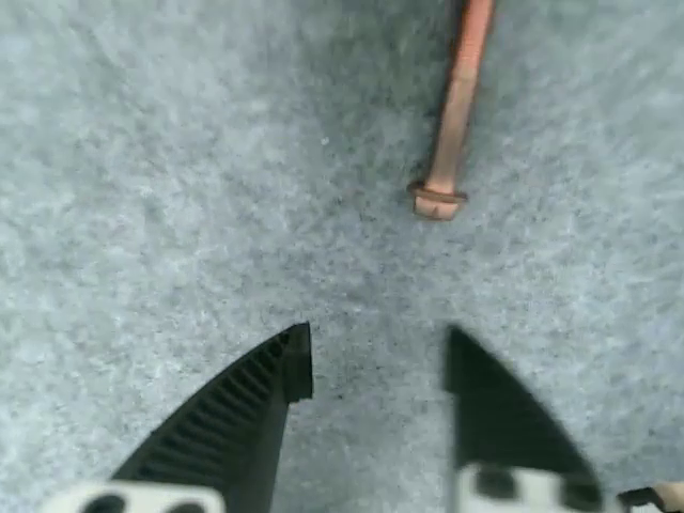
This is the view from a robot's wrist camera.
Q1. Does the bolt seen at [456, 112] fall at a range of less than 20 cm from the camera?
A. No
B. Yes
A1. B.

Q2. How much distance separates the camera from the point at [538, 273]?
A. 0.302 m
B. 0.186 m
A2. B.

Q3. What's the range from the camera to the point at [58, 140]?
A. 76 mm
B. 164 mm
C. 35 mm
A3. B.

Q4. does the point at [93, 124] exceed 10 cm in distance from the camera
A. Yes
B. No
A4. A.

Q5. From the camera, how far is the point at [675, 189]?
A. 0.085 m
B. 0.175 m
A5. B.

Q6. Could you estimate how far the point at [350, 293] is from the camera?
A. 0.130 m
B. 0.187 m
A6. B.

